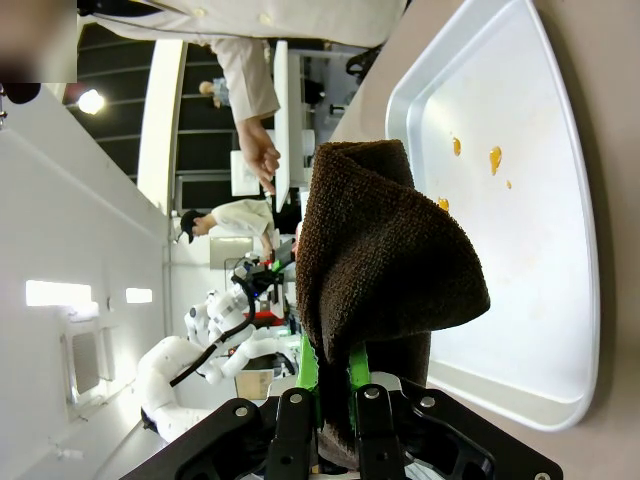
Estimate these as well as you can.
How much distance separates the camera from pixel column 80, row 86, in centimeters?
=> Looks like 491.9 centimeters.
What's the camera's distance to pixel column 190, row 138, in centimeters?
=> Roughly 568.1 centimeters.
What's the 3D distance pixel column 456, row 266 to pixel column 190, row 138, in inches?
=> It comes to 246.7 inches.
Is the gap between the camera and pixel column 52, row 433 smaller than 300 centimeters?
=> yes
